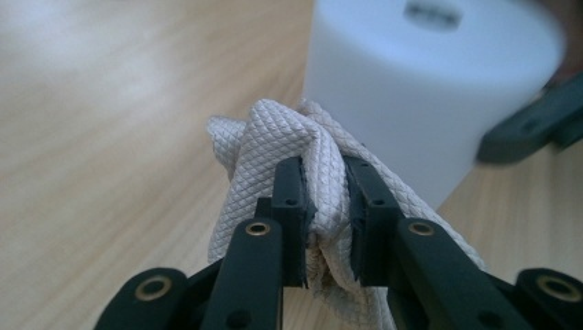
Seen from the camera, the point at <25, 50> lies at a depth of 267 mm.
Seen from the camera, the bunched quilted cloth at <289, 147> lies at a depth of 95 mm.
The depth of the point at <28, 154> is 198 mm.
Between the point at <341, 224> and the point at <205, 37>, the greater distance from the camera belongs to the point at <205, 37>.
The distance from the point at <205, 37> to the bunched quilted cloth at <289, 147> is 258 mm.
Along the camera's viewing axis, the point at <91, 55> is 270 mm out.
